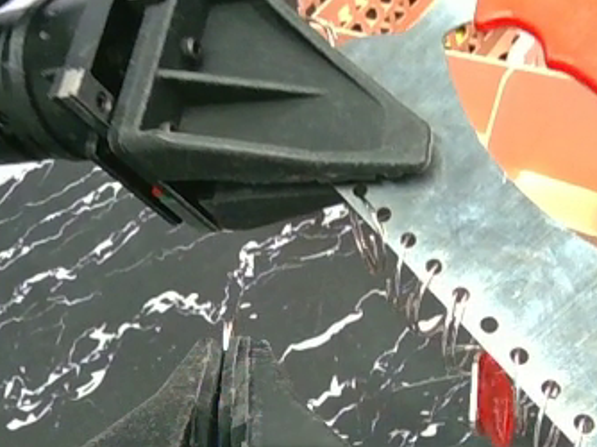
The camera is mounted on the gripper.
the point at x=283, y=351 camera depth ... 0.442 meters.
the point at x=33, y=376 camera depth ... 0.490 meters.
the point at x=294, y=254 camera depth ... 0.492 meters.
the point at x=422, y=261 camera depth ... 0.177 meters.
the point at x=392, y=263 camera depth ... 0.187 meters.
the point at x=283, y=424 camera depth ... 0.091 meters.
